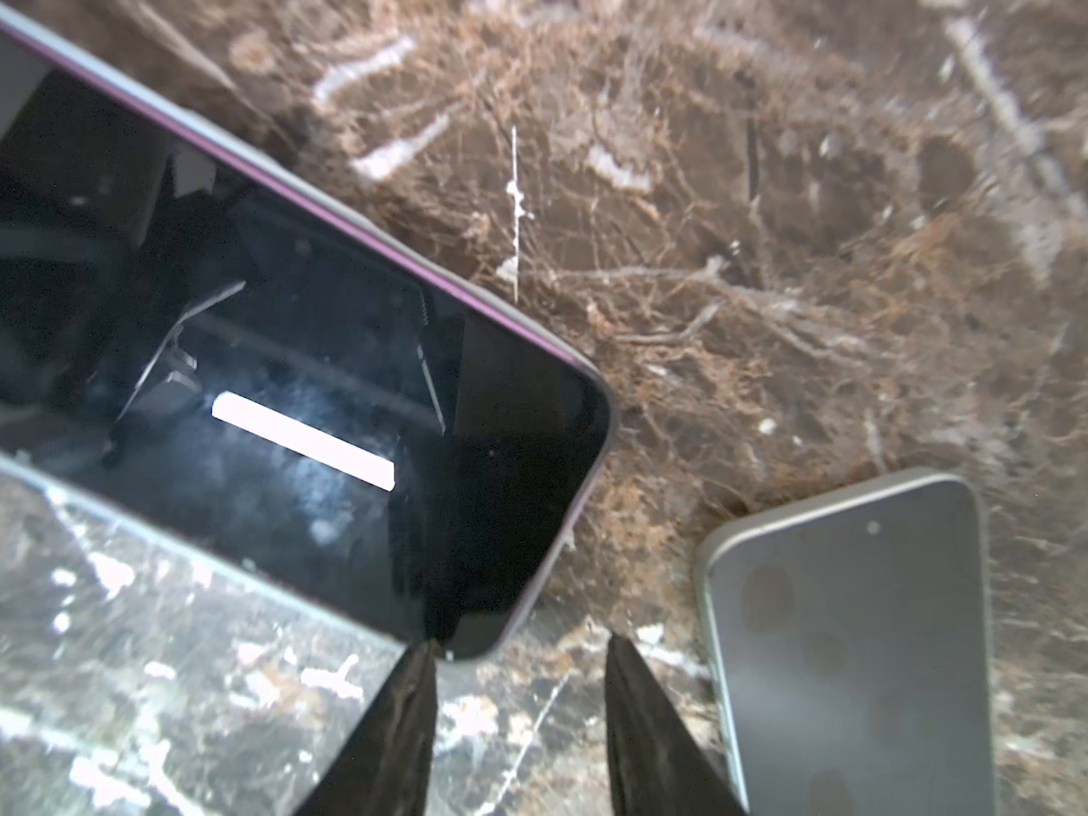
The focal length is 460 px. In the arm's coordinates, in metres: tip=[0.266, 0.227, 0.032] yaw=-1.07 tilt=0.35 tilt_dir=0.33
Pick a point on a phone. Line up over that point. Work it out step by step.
Phone: at (844, 582)
Going straight down, the gripper lands at: (512, 636)
Error right in the image ≈ 0.081 m
Error up in the image ≈ 0.008 m
Image right, in the arm's axes = (cos(yaw), sin(yaw)) = (cos(-1.07), sin(-1.07)) = (0.480, -0.877)
Image up, in the arm's axes = (-sin(yaw), cos(yaw)) = (0.877, 0.480)
Move = error right * image right + error up * image up = 0.081 * (0.480, -0.877) + 0.008 * (0.877, 0.480) = (0.046, -0.067) m
Goal = tip + move = (0.266, 0.227) + (0.046, -0.067) = (0.312, 0.160) m
Length of the move = sqrt(0.046^2 + (-0.067)^2) = 0.081 m
Lined up to begin with (within 0.02 m)? 0.081 >= 0.02, so no
